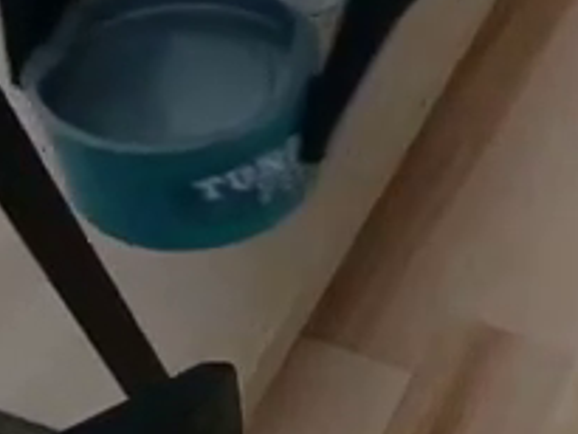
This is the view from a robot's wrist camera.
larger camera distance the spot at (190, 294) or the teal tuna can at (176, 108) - The spot at (190, 294).
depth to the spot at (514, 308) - 29.3cm.
